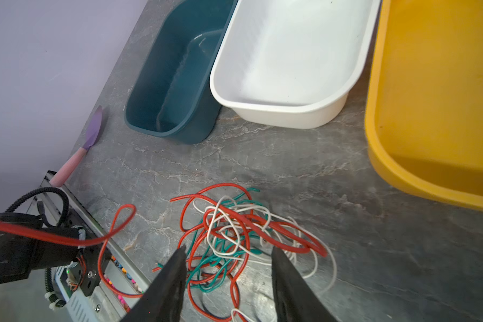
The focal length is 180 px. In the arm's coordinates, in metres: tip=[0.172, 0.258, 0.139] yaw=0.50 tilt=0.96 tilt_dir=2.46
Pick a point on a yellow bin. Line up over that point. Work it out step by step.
Yellow bin: at (424, 104)
Where the gripper would land: (280, 245)
Offset right in the image ≈ 0.151 m
Offset up in the image ≈ 0.118 m
Image right, in the arm's axes = (cos(yaw), sin(yaw)) = (cos(0.50), sin(0.50)) = (0.878, 0.479)
Image up, in the arm's axes = (-sin(yaw), cos(yaw)) = (-0.479, 0.878)
Move = offset right × image right + offset up × image up = 0.151 × (0.878, 0.479) + 0.118 × (-0.479, 0.878) = (0.076, 0.176) m
Target = tip + move = (0.172, 0.258) + (0.076, 0.176) = (0.248, 0.434) m
Distance to move = √(0.076² + 0.176²) = 0.192 m
Lined up already (within 0.02 m)? 0.192 ≥ 0.02, so no
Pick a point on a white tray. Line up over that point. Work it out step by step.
White tray: at (292, 56)
Where the gripper would land: (280, 245)
Offset right in the image ≈ 0.045 m
Offset up in the image ≈ 0.232 m
Image right, in the arm's axes = (cos(yaw), sin(yaw)) = (cos(0.50), sin(0.50)) = (0.878, 0.479)
Image up, in the arm's axes = (-sin(yaw), cos(yaw)) = (-0.479, 0.878)
Move = offset right × image right + offset up × image up = 0.045 × (0.878, 0.479) + 0.232 × (-0.479, 0.878) = (-0.072, 0.225) m
Target = tip + move = (0.172, 0.258) + (-0.072, 0.225) = (0.100, 0.483) m
Distance to move = √((-0.072)² + 0.225²) = 0.236 m
Lined up already (within 0.02 m)? 0.236 ≥ 0.02, so no
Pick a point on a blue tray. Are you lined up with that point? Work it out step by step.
Blue tray: at (172, 108)
Where the gripper would land: (280, 245)
Offset right in the image ≈ -0.181 m
Offset up in the image ≈ 0.224 m
Image right, in the arm's axes = (cos(yaw), sin(yaw)) = (cos(0.50), sin(0.50)) = (0.878, 0.479)
Image up, in the arm's axes = (-sin(yaw), cos(yaw)) = (-0.479, 0.878)
Move = offset right × image right + offset up × image up = -0.181 × (0.878, 0.479) + 0.224 × (-0.479, 0.878) = (-0.266, 0.110) m
Target = tip + move = (0.172, 0.258) + (-0.266, 0.110) = (-0.094, 0.368) m
Distance to move = √((-0.266)² + 0.110²) = 0.288 m
Lined up (within 0.02 m)? 0.288 ≥ 0.02, so no
